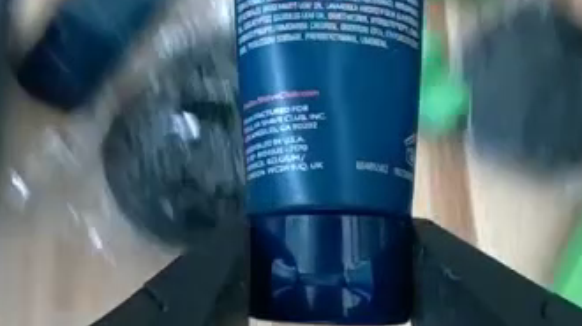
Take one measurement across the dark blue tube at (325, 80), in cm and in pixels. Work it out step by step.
Physical size ≈ 3.2 cm
Edge pixels: (239, 77), (419, 84)
Size in pixels = √((419 - 239)² + (84 - 77)²) = 180 px
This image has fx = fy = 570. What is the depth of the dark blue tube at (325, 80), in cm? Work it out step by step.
Depth = focal length · physical size / size in pixels = 570 · 3.2 / 180 = 10.1 cm
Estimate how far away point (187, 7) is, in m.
0.23
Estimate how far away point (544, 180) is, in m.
0.24
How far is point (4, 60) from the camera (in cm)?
15.7
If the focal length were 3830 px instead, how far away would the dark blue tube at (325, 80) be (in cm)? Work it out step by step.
Depth = focal length · physical size / size in pixels = 3830 · 3.2 / 180 = 68.1 cm
